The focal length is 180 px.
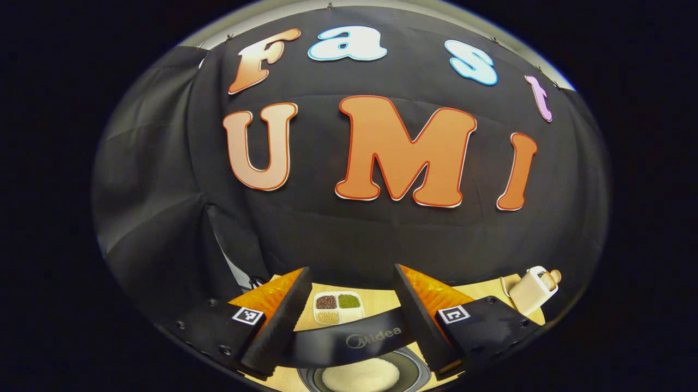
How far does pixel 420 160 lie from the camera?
1.347ft

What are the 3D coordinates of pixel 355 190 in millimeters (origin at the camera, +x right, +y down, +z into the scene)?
(16, -25, 466)

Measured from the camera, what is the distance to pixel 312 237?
22.41 inches

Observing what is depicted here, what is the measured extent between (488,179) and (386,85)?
426 mm

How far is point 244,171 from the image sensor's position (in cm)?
52.6

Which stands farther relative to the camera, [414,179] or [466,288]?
[466,288]

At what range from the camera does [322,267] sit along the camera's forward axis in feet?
2.041

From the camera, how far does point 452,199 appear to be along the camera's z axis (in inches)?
17.27

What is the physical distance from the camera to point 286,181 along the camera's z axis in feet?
1.644

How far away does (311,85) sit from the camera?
37.4 cm

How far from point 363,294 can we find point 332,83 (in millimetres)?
765

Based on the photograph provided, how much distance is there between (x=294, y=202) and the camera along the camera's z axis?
1.737 feet

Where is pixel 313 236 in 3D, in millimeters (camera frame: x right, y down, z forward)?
(-122, 145, 566)

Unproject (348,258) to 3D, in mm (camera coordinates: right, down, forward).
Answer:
(-4, 239, 572)

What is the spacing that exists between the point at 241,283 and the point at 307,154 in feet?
3.122

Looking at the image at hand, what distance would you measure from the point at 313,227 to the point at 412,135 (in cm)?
42.8

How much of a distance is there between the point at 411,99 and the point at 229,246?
1005mm

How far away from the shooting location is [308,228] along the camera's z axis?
559mm

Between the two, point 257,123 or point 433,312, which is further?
point 257,123

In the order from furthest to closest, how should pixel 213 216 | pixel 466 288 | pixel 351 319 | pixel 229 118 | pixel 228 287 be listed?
pixel 228 287 → pixel 213 216 → pixel 466 288 → pixel 229 118 → pixel 351 319

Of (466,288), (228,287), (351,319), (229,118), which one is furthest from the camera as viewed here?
(228,287)

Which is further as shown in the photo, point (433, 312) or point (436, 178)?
point (436, 178)

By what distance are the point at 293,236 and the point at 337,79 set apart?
0.593m
